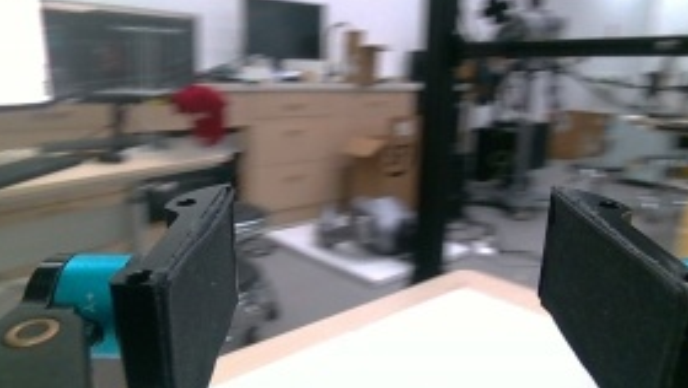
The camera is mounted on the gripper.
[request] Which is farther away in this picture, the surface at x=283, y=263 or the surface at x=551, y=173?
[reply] The more distant is the surface at x=551, y=173.
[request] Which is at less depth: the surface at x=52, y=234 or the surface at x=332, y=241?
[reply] That would be the surface at x=52, y=234.
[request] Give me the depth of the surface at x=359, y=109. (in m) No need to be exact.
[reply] 3.6 metres, roughly.
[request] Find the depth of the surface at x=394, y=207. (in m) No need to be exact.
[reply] Depth: 2.7 metres.
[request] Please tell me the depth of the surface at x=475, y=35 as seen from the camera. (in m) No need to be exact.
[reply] Roughly 1.5 metres from the viewpoint.
